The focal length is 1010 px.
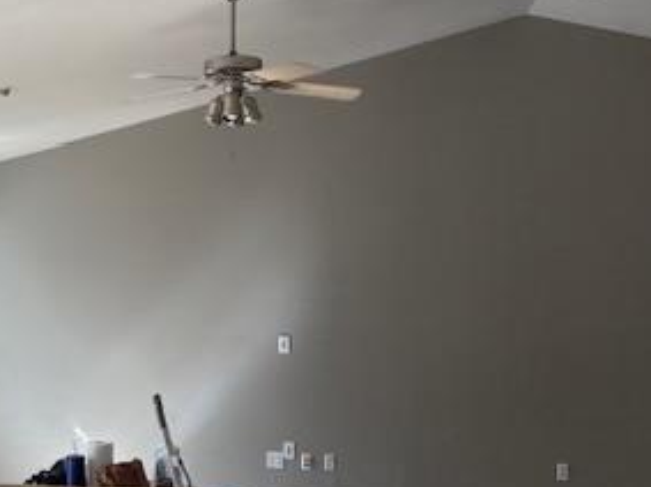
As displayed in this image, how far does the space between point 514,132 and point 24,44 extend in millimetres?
3600

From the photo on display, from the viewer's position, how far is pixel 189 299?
7.37m

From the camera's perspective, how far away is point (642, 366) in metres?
7.10

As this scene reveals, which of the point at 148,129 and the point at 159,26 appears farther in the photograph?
the point at 148,129

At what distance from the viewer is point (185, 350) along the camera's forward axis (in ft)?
24.1

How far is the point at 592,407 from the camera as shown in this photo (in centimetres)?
709

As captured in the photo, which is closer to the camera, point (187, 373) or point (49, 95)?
point (49, 95)

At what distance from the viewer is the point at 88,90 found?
622 cm

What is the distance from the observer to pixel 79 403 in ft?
24.4

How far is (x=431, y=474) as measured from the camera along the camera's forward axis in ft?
23.3

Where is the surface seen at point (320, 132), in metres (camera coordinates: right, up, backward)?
(-0.05, 0.80, -7.33)

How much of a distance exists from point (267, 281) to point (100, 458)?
9.04ft

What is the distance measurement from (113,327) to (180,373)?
2.03 ft

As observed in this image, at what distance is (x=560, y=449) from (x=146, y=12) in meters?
4.09

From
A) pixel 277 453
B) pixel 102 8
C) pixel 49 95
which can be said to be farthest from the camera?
pixel 277 453

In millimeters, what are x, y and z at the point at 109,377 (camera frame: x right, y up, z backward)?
(-1621, -1013, -7427)

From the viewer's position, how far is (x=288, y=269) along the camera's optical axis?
7303mm

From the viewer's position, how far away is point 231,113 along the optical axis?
4560 millimetres

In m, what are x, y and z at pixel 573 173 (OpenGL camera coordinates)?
(1.65, 0.48, -7.21)

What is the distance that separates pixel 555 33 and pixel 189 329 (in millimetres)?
3286

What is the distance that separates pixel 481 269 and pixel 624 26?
6.08ft

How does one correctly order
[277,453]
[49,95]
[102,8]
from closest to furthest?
[102,8] → [49,95] → [277,453]

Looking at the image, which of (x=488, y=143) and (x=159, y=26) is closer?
(x=159, y=26)
